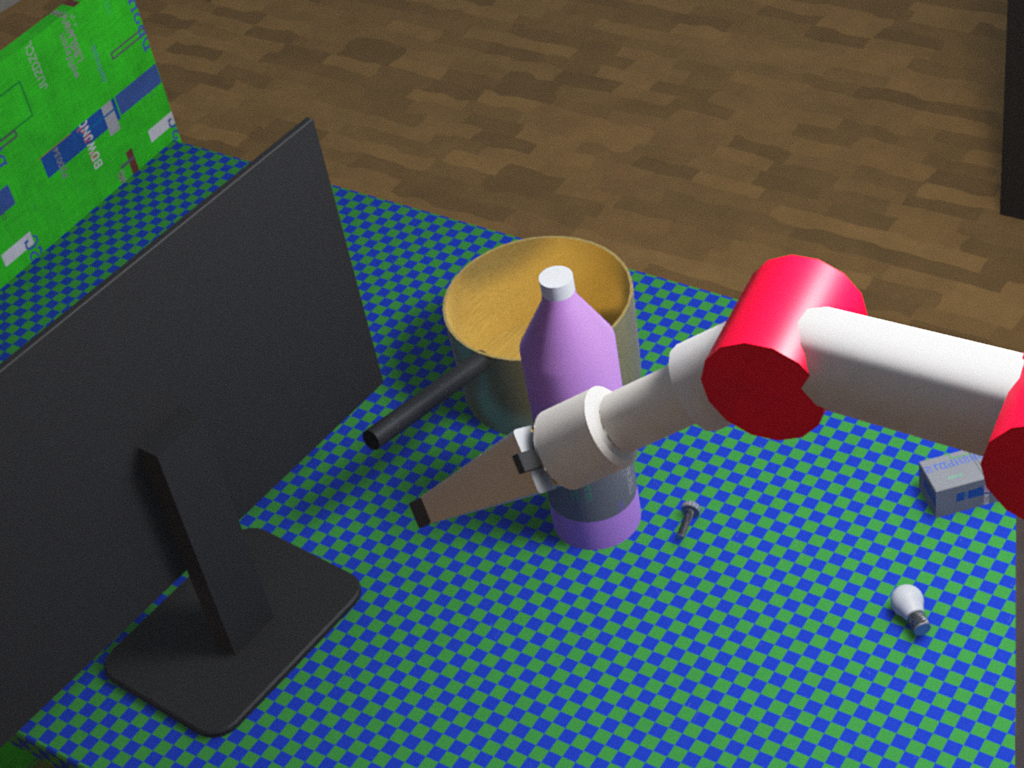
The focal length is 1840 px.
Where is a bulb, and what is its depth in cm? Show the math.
Pixel: (910, 608)
Edge pixels: (896, 588), (930, 627)
Apparent size = √((930 − 896)² + (627 − 588)²) = 52 px
True size ≈ 4.7 cm
Depth = focal length × true size ÷ apparent size = 1840 × 4.7 ÷ 52 = 166.3 cm
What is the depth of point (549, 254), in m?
1.997
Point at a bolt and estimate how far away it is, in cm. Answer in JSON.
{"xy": [689, 514], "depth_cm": 179.3}
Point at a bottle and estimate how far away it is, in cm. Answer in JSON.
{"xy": [560, 372], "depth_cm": 163.9}
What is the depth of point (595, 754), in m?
1.617
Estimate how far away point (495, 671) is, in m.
1.702
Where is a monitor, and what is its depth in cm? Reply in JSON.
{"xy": [182, 454], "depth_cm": 159.5}
